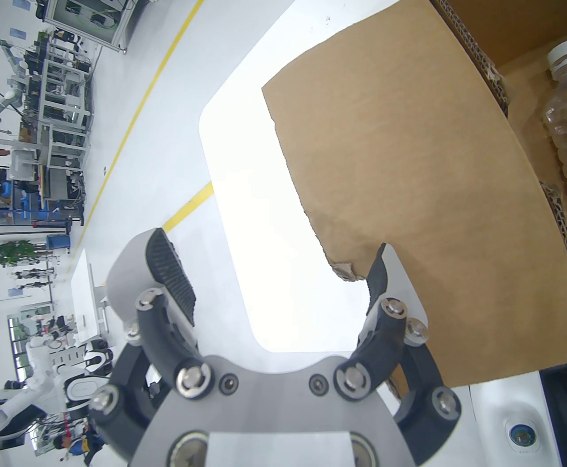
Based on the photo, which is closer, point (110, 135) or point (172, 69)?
point (172, 69)

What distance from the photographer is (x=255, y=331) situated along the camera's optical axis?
45.1 centimetres

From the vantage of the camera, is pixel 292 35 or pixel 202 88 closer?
pixel 292 35

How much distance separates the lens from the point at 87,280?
133.7 cm

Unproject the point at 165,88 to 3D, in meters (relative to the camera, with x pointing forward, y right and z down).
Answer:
(1.845, -1.003, -1.334)

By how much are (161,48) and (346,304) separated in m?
2.73

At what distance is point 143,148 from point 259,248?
2.37 m

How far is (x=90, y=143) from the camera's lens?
3.41 m

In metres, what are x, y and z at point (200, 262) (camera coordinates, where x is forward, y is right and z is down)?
(1.635, -0.578, 0.208)

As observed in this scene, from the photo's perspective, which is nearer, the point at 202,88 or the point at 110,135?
the point at 202,88

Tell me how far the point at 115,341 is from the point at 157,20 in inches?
154.46

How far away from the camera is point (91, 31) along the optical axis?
2.11m

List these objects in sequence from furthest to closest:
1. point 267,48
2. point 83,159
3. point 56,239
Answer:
point 56,239 → point 83,159 → point 267,48

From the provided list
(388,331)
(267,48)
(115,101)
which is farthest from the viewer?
(115,101)

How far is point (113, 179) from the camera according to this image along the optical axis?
273.0 centimetres

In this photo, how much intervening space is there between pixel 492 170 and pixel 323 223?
104 millimetres

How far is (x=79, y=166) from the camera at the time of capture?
3813mm

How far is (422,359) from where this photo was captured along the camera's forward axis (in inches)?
2.96

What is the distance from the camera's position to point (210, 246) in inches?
60.82

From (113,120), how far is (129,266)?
3650mm

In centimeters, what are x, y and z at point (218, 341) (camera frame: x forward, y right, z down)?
(154.2, -42.0, 78.2)

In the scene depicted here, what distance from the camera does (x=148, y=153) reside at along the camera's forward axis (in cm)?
208.1

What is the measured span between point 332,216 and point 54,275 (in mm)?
7157
